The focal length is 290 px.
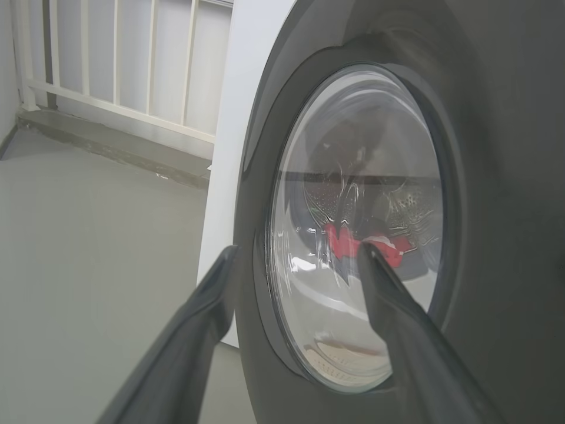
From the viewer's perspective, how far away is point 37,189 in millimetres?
1157

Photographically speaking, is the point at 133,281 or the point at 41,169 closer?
the point at 133,281

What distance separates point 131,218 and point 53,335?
55.5 cm

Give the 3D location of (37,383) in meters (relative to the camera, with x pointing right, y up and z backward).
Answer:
(-0.461, -0.322, -0.524)

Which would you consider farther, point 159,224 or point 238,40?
point 159,224

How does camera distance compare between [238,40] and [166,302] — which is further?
[166,302]

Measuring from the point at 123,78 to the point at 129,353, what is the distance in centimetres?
142.0

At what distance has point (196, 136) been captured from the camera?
1523 millimetres

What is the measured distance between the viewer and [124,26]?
1412 millimetres

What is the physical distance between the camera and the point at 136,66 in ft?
4.814

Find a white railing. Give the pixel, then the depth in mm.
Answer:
(118, 59), 1484 mm

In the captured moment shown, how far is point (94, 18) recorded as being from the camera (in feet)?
4.740

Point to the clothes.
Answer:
[344, 241]

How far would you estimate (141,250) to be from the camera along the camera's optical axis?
954mm

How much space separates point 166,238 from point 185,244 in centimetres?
7.5

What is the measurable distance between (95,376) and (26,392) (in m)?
0.109

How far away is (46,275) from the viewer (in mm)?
771

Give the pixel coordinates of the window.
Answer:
(311, 329)

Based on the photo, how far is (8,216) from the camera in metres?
0.967

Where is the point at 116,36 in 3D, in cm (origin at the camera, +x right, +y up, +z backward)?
(-80.7, 85.5, -144.0)
